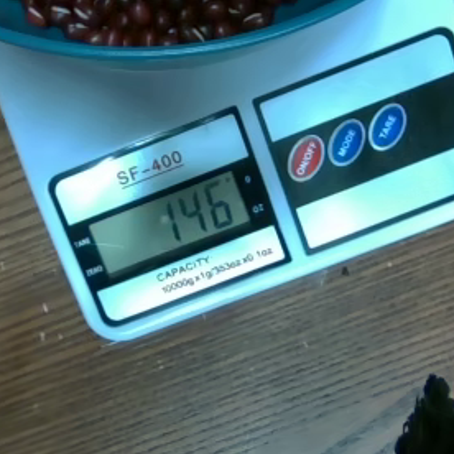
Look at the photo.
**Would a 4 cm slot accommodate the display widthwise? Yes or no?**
Yes

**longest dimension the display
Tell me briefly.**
About 5.1 cm, I think.

